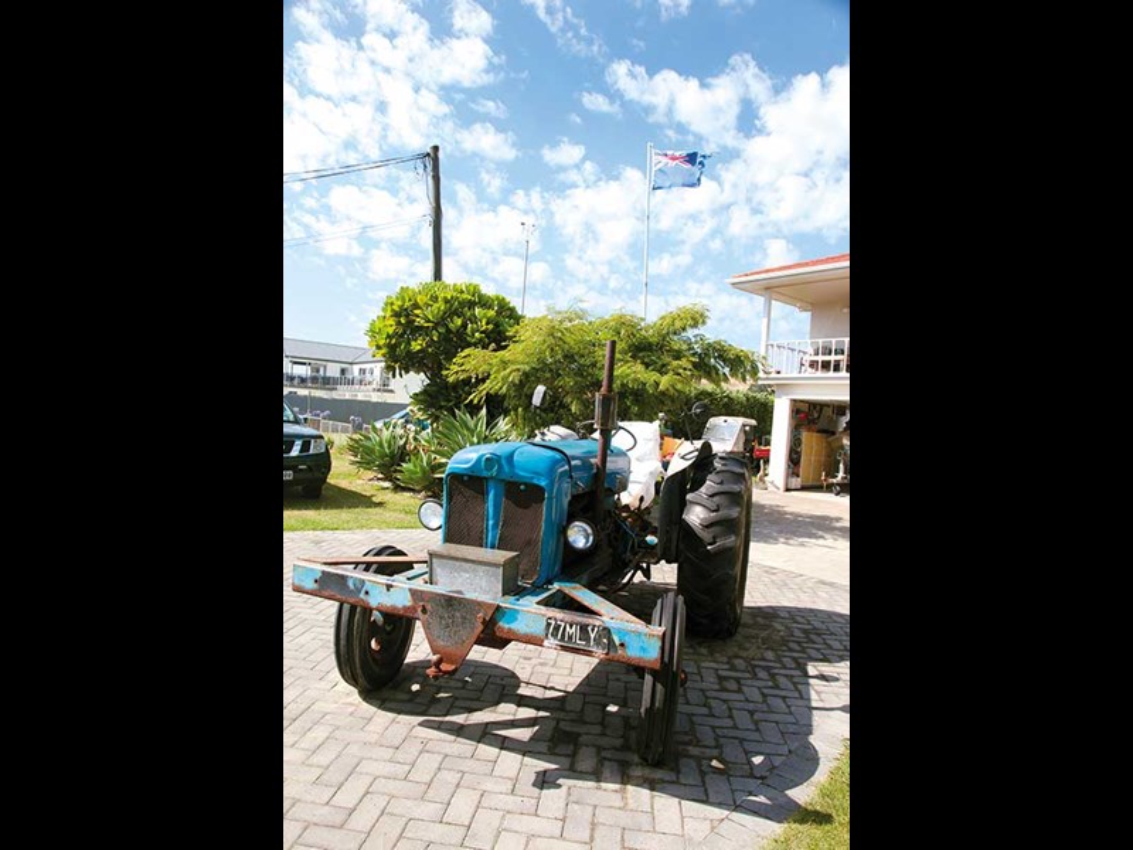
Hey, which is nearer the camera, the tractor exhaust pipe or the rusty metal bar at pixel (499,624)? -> The rusty metal bar
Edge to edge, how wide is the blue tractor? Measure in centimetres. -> About 178 cm
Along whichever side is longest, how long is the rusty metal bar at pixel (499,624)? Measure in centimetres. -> About 172 cm
